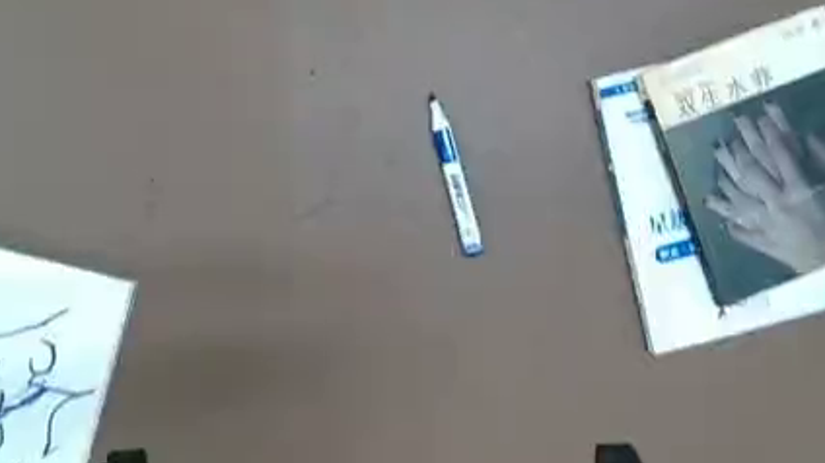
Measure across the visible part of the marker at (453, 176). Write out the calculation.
Real size ≈ 13.8 cm
Endpoints: (432, 93), (474, 255)
Apparent size = √((474 − 432)² + (255 − 93)²) = 167 px
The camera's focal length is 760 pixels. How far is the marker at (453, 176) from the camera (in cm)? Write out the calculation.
Distance from the camera = focal length × real size / apparent size = 760 × 13.8 / 167 = 62.8 cm
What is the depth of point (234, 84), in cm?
60.6
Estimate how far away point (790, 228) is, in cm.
63.0
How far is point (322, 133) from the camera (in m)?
0.614
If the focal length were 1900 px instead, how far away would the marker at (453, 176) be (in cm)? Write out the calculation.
Distance from the camera = focal length × real size / apparent size = 1900 × 13.8 / 167 = 157.0 cm
